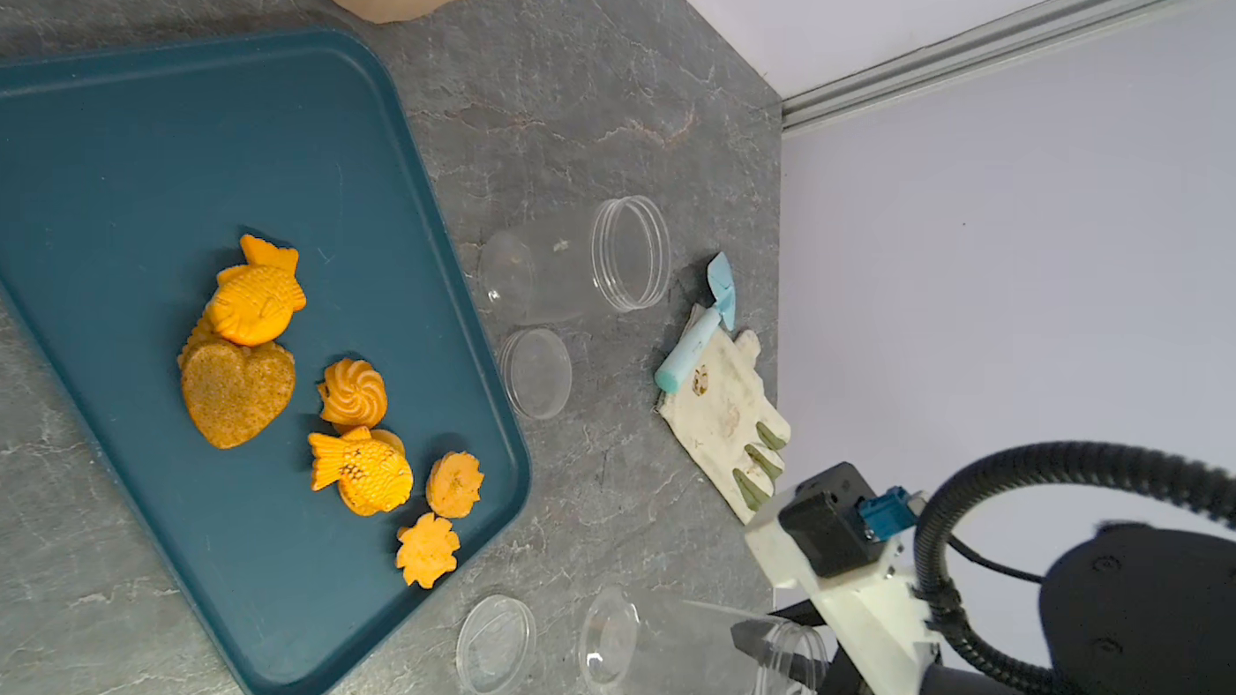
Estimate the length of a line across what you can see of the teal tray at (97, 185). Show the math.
Actual size ≈ 21.8 cm
Edges: (82, 420), (438, 206)
Size in pixels = √((438 − 82)² + (420 − 206)²) = 415 px
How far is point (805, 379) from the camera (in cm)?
80.2
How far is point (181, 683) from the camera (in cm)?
28.5
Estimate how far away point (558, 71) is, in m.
0.473
